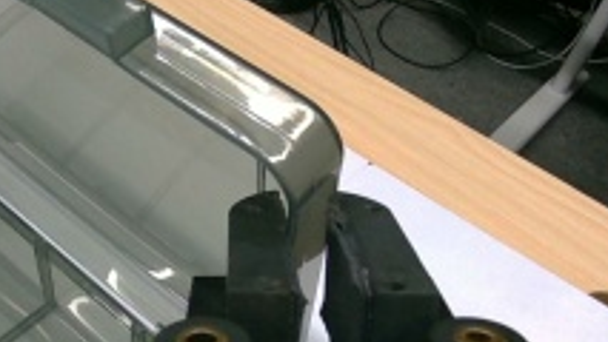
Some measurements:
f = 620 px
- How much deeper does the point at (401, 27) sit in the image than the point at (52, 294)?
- The point at (401, 27) is 146.4 cm farther back.
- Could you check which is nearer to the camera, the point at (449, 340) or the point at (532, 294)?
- Closer: the point at (449, 340)
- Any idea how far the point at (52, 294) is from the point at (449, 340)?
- approx 19.8 cm
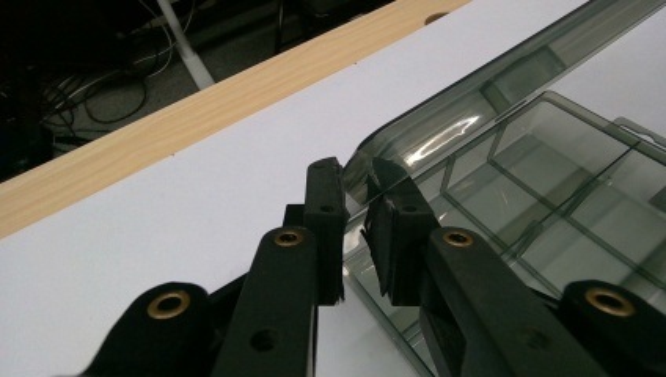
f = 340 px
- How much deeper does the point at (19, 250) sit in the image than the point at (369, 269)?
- The point at (19, 250) is 3.7 cm farther back.
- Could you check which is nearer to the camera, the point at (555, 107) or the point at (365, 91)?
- Closer: the point at (555, 107)
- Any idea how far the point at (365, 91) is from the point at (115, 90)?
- approx 149.3 cm
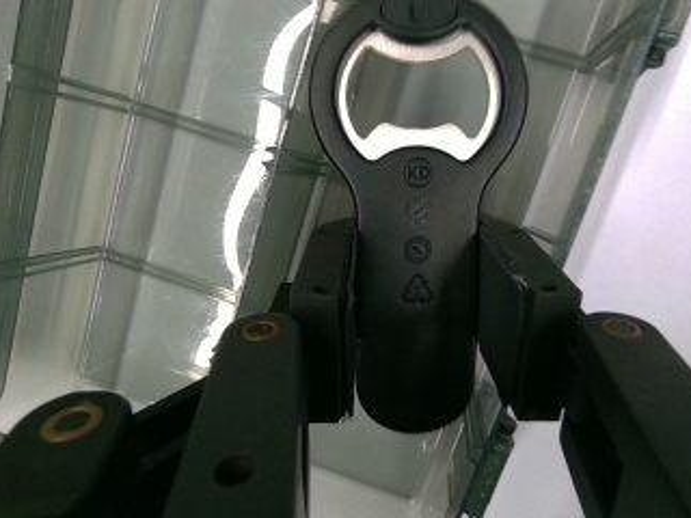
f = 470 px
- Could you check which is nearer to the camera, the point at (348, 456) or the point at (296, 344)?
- Closer: the point at (296, 344)
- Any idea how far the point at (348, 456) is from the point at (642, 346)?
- approx 11.3 cm
